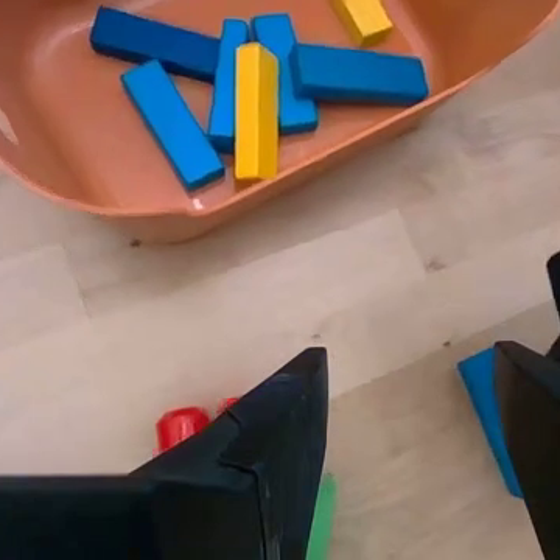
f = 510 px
Which side of the blue bar at (150, 86) needs a block so the yellow bar at (255, 100) can't slide sideways into it, left or right, from the camera's view?
right
If a perception system reported the yellow bar at (255, 100)'s side relative to the gripper in the camera view with left and right swapped by a bug, which side would it report, right or left?
right
